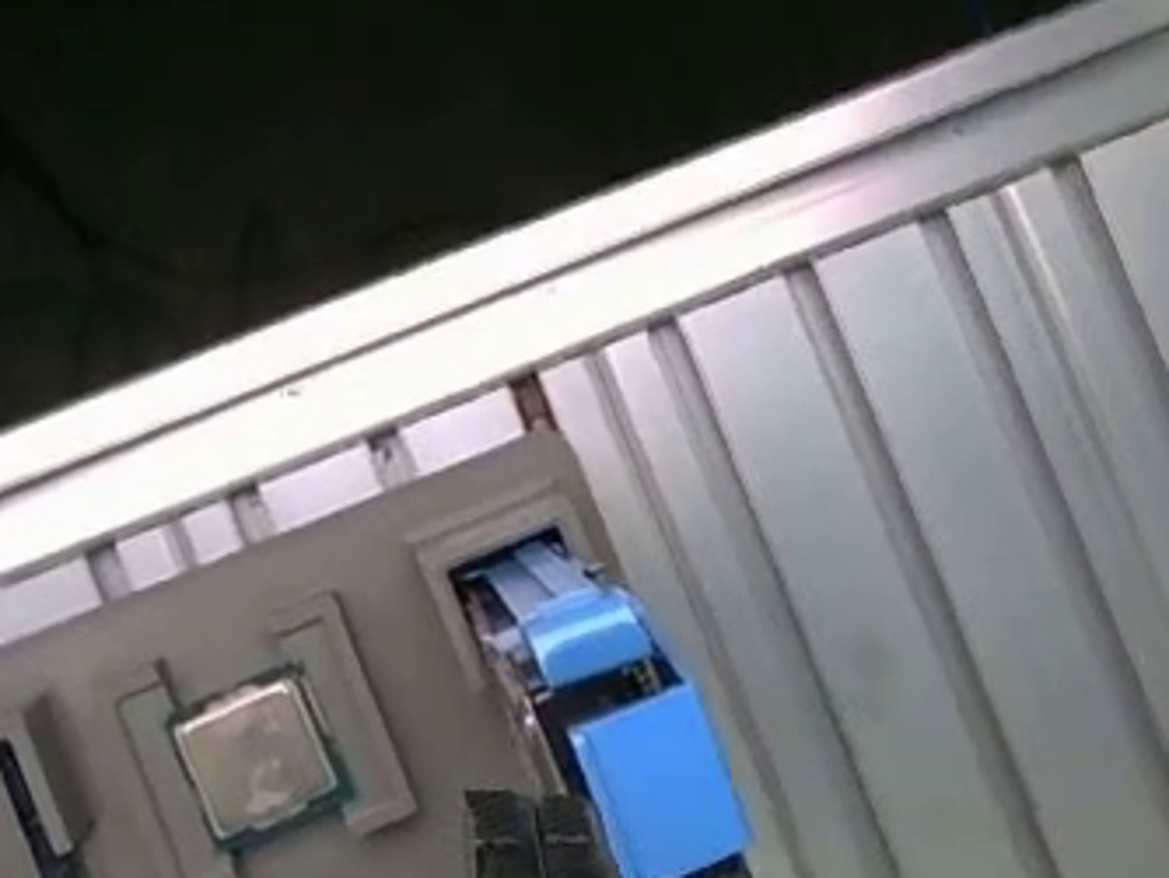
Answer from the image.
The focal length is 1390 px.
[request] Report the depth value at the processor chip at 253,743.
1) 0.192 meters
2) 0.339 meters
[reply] 2)
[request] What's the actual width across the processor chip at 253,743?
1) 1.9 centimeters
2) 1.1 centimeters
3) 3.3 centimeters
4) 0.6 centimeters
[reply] 3)
